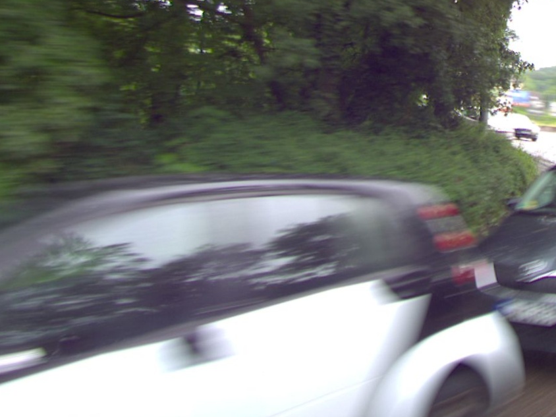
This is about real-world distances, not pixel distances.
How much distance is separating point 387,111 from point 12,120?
7768mm

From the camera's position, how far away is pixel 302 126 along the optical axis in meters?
10.3

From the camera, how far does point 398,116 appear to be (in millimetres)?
11973

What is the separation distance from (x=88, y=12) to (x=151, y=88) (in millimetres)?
1526

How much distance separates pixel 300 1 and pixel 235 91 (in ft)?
7.45

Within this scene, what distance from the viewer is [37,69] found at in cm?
719

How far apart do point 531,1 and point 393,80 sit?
278 cm

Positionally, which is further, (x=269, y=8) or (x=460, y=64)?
(x=460, y=64)

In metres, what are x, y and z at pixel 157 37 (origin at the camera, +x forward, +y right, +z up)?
(11.82, -2.05, 2.89)

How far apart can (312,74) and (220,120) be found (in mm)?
1653

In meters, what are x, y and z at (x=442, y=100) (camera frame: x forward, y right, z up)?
(12.60, 3.25, 2.05)

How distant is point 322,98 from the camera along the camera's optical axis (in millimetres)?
10344

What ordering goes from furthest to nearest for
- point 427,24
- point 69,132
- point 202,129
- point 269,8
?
point 427,24 → point 269,8 → point 202,129 → point 69,132

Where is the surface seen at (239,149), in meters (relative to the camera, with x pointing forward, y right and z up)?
(8.97, -0.49, 0.76)

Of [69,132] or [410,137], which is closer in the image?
[69,132]

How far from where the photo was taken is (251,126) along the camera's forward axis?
371 inches

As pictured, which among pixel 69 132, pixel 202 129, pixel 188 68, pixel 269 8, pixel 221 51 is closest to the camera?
pixel 69 132

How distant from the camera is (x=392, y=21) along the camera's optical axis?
29.7ft

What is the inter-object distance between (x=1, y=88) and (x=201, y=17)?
12.1 feet

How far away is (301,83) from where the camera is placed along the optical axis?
440 inches

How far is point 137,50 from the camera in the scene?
11.3m

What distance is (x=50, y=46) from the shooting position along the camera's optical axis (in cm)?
714

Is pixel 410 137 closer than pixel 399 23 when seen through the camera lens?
No
